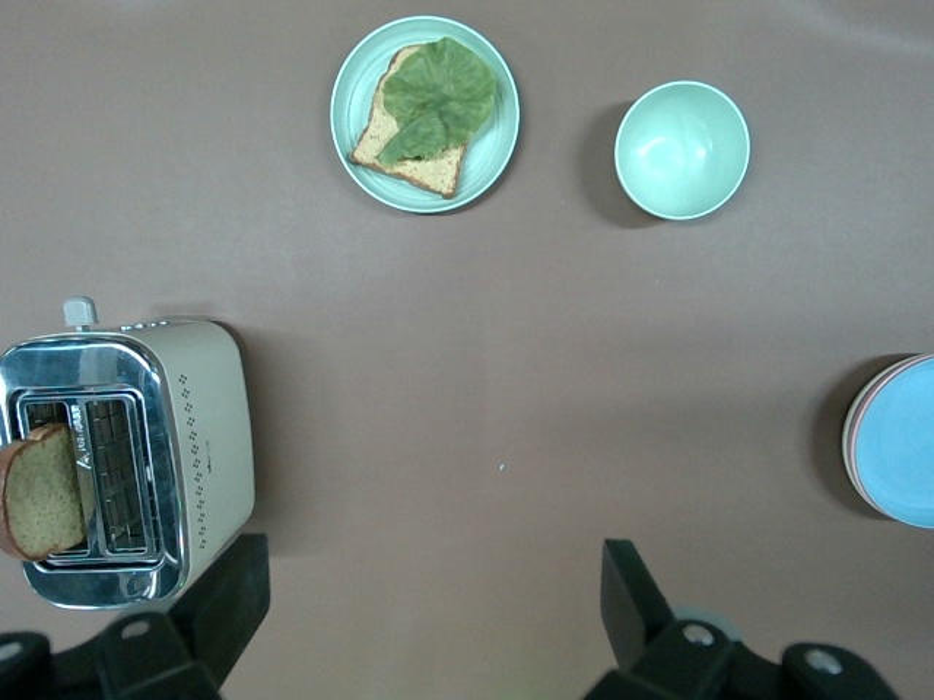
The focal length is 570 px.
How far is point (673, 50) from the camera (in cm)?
60.2
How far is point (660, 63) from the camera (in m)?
0.604
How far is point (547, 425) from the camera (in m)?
0.657
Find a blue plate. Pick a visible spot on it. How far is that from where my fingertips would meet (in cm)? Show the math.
Where the fingertips would meet: pixel (436, 570), depth ~ 16.4 cm
Blue plate: pixel (908, 439), depth ~ 61.9 cm
Ahead = object depth - fingertip depth = 61.9 - 16.4 = 45.5 cm
Right of the fingertips ~ 49.3 cm
Down from the fingertips ~ 3.0 cm
Straight-line distance = sqrt(ahead**2 + right**2 + down**2) = sqrt(45.5**2 + 49.3**2 + 3.0**2) = 67.2 cm
